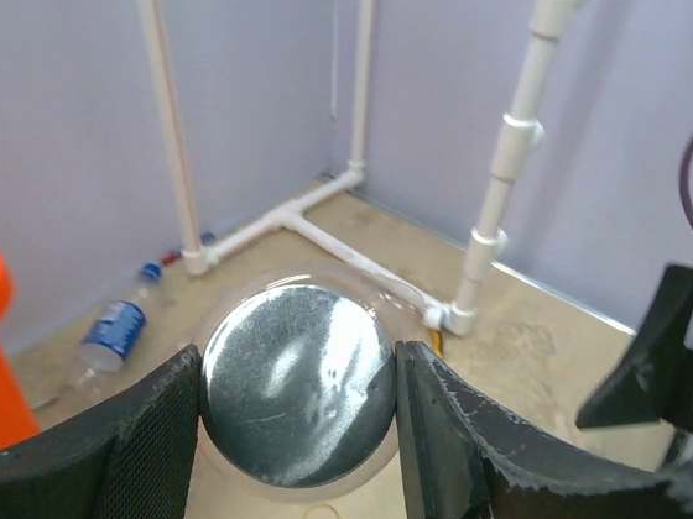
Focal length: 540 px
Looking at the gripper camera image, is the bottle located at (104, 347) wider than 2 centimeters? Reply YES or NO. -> YES.
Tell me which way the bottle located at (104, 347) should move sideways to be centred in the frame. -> Right.
